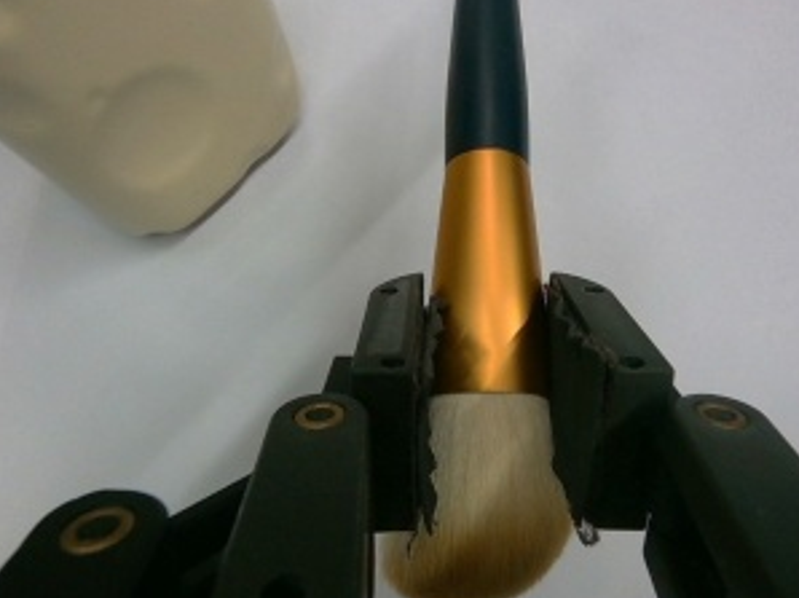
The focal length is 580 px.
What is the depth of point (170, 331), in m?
0.189
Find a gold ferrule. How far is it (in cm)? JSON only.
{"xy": [489, 272], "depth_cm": 9.9}
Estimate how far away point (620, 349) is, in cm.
7.9
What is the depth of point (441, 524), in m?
0.084
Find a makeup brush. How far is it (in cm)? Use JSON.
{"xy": [473, 559], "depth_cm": 8.2}
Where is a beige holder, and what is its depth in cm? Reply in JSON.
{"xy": [124, 79], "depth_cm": 13.8}
